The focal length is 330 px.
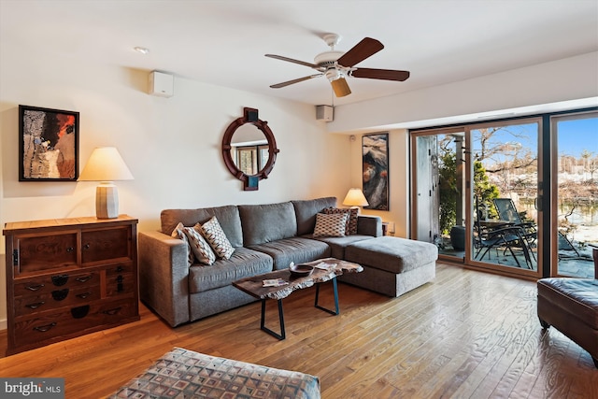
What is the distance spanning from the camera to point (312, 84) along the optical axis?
4.06 metres

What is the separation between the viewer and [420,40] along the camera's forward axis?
2.77m

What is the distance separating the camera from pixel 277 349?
246 centimetres

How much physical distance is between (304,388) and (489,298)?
2855 mm

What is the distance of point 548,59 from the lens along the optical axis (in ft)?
10.6

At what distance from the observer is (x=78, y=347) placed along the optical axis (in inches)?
100

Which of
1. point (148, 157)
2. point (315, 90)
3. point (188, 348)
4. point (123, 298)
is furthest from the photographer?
point (315, 90)

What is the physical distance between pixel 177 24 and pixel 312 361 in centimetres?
267

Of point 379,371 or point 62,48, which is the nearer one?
point 379,371

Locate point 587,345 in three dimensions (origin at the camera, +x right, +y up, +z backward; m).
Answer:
(1.94, -0.98, -2.20)

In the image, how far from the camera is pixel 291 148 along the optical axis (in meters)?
5.00

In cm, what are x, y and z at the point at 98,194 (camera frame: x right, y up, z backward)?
(-179, 4, -292)

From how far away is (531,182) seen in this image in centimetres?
414

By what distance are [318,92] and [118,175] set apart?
2.72 m

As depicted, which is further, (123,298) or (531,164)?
(531,164)

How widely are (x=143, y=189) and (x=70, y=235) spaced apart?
3.08ft

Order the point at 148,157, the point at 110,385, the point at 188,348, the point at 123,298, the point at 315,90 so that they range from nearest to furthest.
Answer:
the point at 110,385 < the point at 188,348 < the point at 123,298 < the point at 148,157 < the point at 315,90

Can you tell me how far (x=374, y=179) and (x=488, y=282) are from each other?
7.67 feet

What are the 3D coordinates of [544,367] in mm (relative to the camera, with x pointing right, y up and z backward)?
(1655, -1135, -2201)

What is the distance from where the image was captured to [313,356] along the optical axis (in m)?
2.37

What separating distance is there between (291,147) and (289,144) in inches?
2.7

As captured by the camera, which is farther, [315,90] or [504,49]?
[315,90]

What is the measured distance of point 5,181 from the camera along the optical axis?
9.18ft
